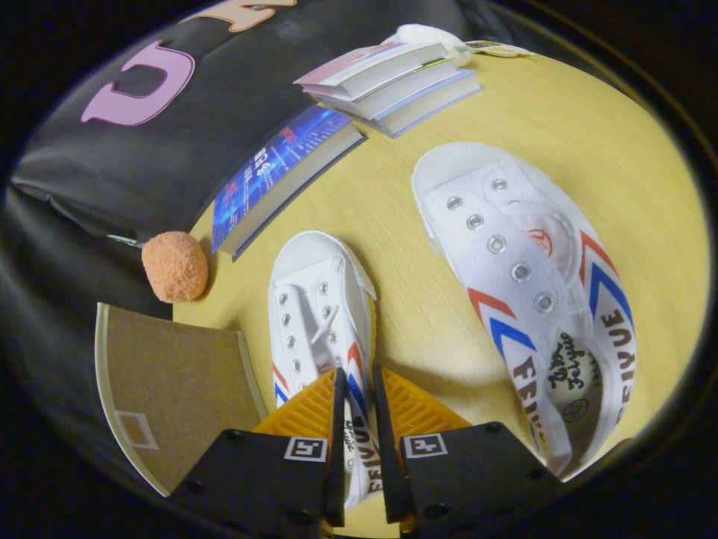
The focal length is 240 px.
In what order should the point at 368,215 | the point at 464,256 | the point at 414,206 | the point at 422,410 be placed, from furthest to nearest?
the point at 368,215 > the point at 414,206 > the point at 464,256 > the point at 422,410

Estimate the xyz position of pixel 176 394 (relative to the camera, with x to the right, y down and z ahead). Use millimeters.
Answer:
(-162, 124, 142)

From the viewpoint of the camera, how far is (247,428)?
177 mm

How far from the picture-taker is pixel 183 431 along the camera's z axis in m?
0.12

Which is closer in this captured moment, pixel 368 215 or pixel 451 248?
pixel 451 248

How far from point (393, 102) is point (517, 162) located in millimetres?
172

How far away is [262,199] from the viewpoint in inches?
10.75

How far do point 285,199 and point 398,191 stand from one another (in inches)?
6.07

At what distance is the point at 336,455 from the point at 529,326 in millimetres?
95

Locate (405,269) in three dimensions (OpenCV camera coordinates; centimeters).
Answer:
(3.5, 0.0, 18.0)

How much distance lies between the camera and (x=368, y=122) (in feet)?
0.81

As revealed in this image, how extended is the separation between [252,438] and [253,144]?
2.253 ft

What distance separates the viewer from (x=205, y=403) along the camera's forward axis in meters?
0.16

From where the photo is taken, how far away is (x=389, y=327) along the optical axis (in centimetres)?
17.1

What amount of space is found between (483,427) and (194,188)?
75.7 cm

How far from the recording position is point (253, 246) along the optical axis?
30.5 centimetres

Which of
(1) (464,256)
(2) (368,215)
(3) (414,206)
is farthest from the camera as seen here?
(2) (368,215)

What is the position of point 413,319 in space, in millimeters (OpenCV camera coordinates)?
(38, 39, 164)

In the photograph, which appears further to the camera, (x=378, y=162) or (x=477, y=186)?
(x=378, y=162)

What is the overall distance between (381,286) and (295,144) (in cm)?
24.6

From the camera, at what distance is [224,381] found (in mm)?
199

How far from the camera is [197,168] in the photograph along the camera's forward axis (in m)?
0.49

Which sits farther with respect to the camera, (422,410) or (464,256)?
(464,256)
